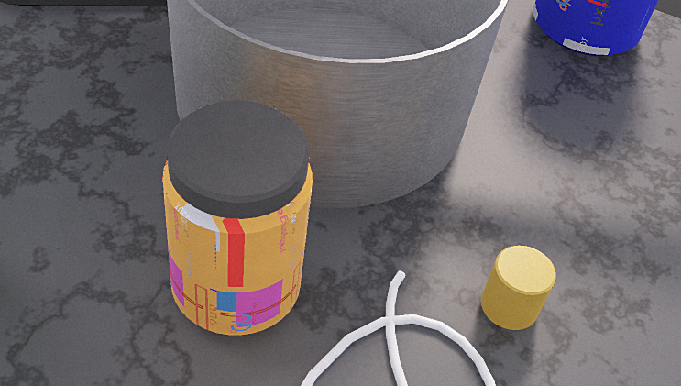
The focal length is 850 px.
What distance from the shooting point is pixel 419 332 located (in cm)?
45.8

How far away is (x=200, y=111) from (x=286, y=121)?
40 millimetres

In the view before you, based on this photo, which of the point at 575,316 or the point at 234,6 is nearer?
the point at 575,316

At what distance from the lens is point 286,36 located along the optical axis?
0.606m

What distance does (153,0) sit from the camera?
0.614 meters

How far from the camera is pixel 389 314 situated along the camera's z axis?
1.502 feet

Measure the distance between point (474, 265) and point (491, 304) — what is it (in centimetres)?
3.7

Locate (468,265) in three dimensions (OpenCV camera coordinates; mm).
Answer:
(74, 42, 492)

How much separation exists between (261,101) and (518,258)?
160 mm

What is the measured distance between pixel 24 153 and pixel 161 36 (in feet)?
0.455

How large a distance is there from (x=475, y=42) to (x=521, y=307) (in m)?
0.142

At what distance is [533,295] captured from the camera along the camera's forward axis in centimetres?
44.0

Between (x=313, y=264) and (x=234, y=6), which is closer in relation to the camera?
(x=313, y=264)

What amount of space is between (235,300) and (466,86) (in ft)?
0.591

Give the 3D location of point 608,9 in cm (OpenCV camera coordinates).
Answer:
(18.6, -12.8, 59.6)

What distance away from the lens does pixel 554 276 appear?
447 millimetres

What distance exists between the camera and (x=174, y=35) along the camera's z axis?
1.586 feet

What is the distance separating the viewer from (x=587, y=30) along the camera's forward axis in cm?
61.2

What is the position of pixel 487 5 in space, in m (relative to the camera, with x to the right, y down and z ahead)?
(0.091, -0.116, 0.528)

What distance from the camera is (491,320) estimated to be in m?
0.466
